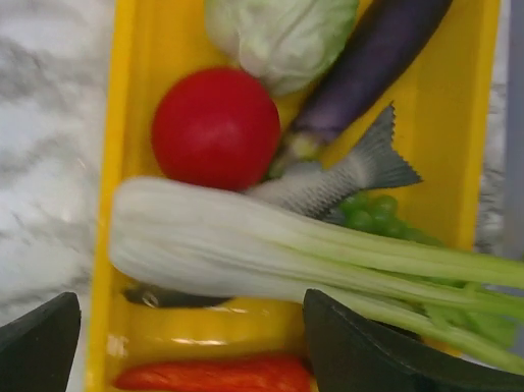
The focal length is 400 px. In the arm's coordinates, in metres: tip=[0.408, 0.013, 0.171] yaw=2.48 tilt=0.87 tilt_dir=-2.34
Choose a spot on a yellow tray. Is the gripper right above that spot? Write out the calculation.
Yellow tray: at (440, 97)
Spot straight below the gripper: (179, 282)
Error right in the image: about 0.197 m
Error up in the image: about 0.127 m
Image right, in the arm's axes = (cos(yaw), sin(yaw)) = (cos(2.48), sin(2.48)) = (-0.789, 0.614)
Image up, in the arm's axes = (-sin(yaw), cos(yaw)) = (-0.614, -0.789)
Move = error right * image right + error up * image up = 0.197 * (-0.789, 0.614) + 0.127 * (-0.614, -0.789) = (-0.233, 0.021) m
Target = tip + move = (0.408, 0.013) + (-0.233, 0.021) = (0.175, 0.034) m
Length of the move = sqrt((-0.233)^2 + 0.021^2) = 0.234 m
Lined up (within 0.02 m)? 0.234 >= 0.02, so no
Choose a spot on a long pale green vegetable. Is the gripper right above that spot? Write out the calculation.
Long pale green vegetable: at (185, 238)
Spot straight below the gripper: (179, 282)
Error right in the image: about 0.003 m
Error up in the image: about 0.022 m
Image right, in the arm's axes = (cos(yaw), sin(yaw)) = (cos(2.48), sin(2.48)) = (-0.789, 0.614)
Image up, in the arm's axes = (-sin(yaw), cos(yaw)) = (-0.614, -0.789)
Move = error right * image right + error up * image up = 0.003 * (-0.789, 0.614) + 0.022 * (-0.614, -0.789) = (-0.016, -0.016) m
Target = tip + move = (0.408, 0.013) + (-0.016, -0.016) = (0.392, -0.003) m
Length of the move = sqrt((-0.016)^2 + (-0.016)^2) = 0.023 m
Lined up (within 0.02 m)? 0.023 >= 0.02, so no
